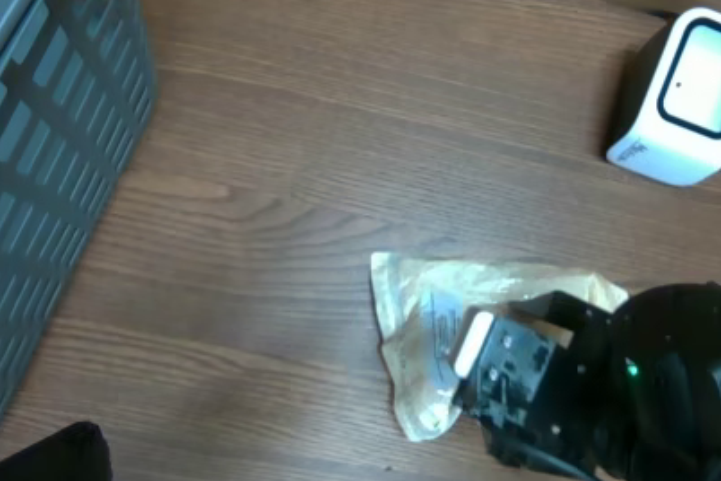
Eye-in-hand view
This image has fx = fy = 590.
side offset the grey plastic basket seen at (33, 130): 0.168 meters to the left
